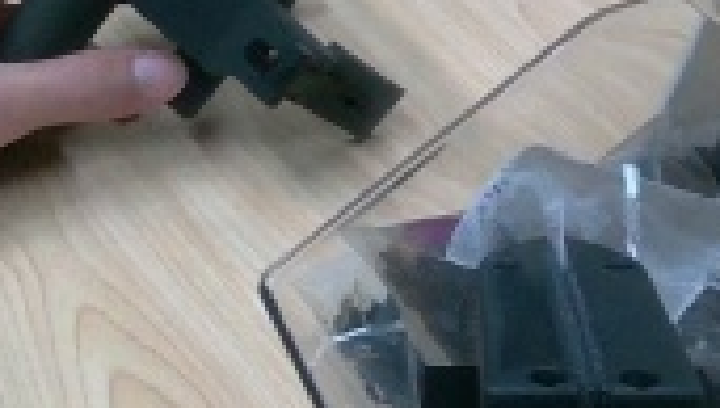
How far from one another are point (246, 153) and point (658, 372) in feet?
0.888

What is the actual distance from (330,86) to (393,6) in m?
0.121

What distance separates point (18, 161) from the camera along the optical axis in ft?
1.105

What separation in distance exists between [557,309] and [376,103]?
0.238 metres

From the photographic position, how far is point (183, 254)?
0.302 metres

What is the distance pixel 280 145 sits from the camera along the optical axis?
0.345 metres

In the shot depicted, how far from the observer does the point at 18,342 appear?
0.277 m

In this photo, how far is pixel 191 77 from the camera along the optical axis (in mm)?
315

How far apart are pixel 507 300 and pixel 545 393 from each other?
21 millimetres

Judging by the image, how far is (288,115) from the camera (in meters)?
0.358

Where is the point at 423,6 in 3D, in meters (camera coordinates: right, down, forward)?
(0.029, -0.088, 0.417)

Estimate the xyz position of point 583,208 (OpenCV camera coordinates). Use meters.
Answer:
(0.034, 0.001, 0.136)

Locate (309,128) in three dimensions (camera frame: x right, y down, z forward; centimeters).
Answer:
(-1.8, -2.8, 35.2)

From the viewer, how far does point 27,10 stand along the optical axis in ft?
1.032

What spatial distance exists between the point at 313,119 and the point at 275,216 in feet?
0.178

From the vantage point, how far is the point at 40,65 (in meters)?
0.299

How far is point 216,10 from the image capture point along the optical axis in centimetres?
28.4
